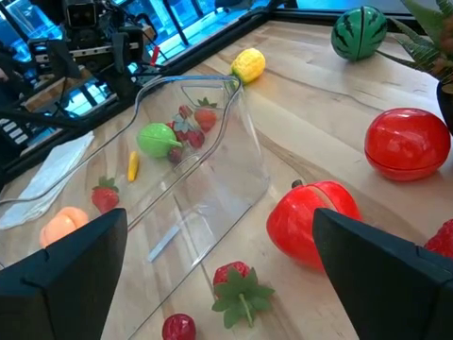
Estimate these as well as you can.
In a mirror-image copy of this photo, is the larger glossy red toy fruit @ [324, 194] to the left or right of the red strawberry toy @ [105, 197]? Left
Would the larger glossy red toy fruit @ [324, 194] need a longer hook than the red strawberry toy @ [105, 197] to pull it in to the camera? No
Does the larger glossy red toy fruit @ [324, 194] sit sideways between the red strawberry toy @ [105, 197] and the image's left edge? No
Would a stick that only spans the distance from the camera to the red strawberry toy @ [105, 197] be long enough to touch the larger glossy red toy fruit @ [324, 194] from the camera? Yes
